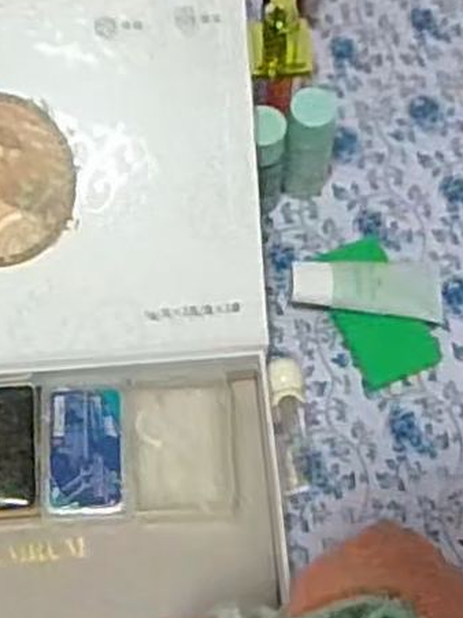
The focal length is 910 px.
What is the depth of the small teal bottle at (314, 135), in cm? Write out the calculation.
Edge pixels: (314, 85), (308, 198)
Physical span ≈ 6.8 cm
Span in pixels = sqrt((314 - 308)^2 + (198 - 85)^2) = 113 px
Depth = focal length * physical span / span in pixels = 910 * 6.8 / 113 = 54.8 cm
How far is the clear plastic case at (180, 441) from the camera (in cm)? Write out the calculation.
Edge pixels: (182, 384), (182, 516)
Physical span ≈ 7.2 cm
Span in pixels = 516 - 384 = 132 px
Depth = focal length * physical span / span in pixels = 910 * 7.2 / 132 = 49.6 cm
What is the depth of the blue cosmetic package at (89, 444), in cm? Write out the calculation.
Edge pixels: (85, 387), (84, 516)
Physical span ≈ 7.1 cm
Span in pixels = sqrt((85 - 84)^2 + (516 - 387)^2) = 129 px
Depth = focal length * physical span / span in pixels = 910 * 7.1 / 129 = 50.1 cm
